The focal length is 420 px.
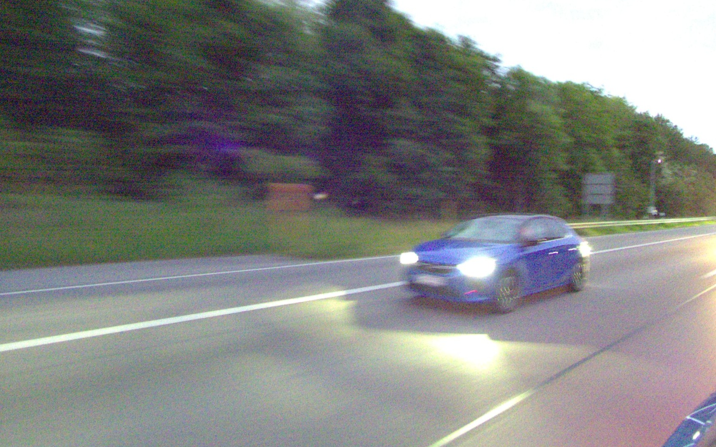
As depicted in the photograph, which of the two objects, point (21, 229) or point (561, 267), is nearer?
point (561, 267)

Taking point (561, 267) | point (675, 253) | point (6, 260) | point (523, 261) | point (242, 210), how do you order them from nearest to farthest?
point (523, 261) < point (561, 267) < point (6, 260) < point (675, 253) < point (242, 210)

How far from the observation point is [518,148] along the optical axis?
37.2 metres

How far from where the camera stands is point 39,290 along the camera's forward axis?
761 cm

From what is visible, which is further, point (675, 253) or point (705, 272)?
point (675, 253)

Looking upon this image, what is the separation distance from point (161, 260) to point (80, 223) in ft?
10.6

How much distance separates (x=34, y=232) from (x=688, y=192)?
85.7m

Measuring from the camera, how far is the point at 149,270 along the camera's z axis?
10.0 meters

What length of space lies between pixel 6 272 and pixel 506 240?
34.7ft

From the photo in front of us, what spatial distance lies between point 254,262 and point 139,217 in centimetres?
518

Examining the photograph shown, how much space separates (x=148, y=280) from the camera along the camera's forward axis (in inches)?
346

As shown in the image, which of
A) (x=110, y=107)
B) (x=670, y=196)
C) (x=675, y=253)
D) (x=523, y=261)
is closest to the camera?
(x=523, y=261)

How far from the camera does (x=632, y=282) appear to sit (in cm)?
874

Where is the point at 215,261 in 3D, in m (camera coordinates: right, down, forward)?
(-3.88, 1.00, 11.61)

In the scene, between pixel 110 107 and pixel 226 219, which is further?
pixel 110 107

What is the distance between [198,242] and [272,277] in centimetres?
480

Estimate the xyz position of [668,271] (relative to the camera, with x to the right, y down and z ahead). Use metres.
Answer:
(7.58, 1.13, 10.35)

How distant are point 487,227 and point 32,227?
12.1m

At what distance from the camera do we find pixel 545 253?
22.6 feet

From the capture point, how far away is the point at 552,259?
700 centimetres

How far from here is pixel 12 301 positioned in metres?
6.80

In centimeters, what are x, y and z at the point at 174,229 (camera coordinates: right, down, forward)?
(-577, 19, 1337)

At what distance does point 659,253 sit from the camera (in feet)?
47.0
